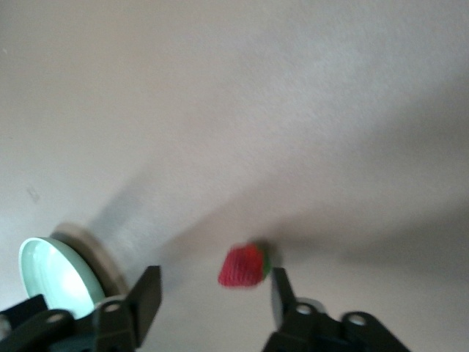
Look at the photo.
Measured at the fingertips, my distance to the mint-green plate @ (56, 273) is 35.4 cm.
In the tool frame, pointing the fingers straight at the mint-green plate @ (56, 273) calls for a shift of 24.6 cm left and 10.5 cm down.
